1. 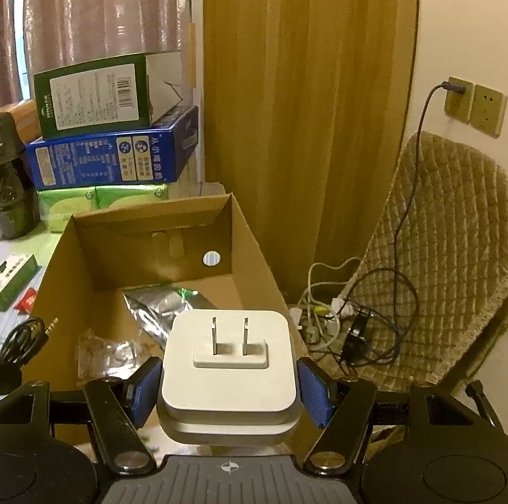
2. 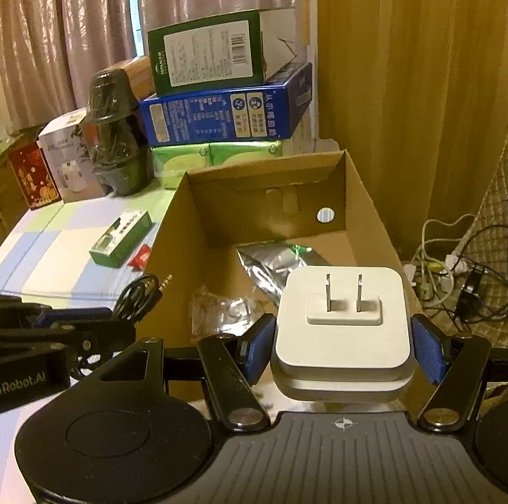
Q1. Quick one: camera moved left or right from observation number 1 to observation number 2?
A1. left

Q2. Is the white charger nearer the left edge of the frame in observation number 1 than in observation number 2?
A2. yes

